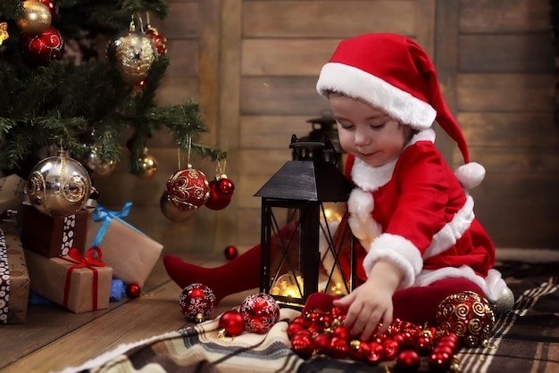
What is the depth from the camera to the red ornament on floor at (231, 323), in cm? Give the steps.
Edge pixels: (232, 309), (232, 337)
True span across the line of sight ≈ 5.0 cm
Span in the image = 337 - 309 = 28 px
Focal length ≈ 670 px
Depth = focal length * true span / span in the image = 670 * 5.0 / 28 = 119.6 cm
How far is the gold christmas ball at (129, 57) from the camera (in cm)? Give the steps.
Edge pixels: (117, 35), (146, 76)
True span across the line of sight ≈ 13.4 cm
Span in the image = sqrt((146 - 117)^2 + (76 - 35)^2) = 50 px
Depth = focal length * true span / span in the image = 670 * 13.4 / 50 = 179.6 cm
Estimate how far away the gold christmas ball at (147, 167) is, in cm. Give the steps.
Edge pixels: (147, 154), (147, 178)
True span across the line of sight ≈ 7.5 cm
Span in the image = 178 - 154 = 24 px
Depth = focal length * true span / span in the image = 670 * 7.5 / 24 = 209.4 cm
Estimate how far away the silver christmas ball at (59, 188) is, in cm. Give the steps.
Edge pixels: (26, 185), (91, 185)
True span across the line of sight ≈ 14.0 cm
Span in the image = 91 - 26 = 65 px
Depth = focal length * true span / span in the image = 670 * 14.0 / 65 = 144.3 cm
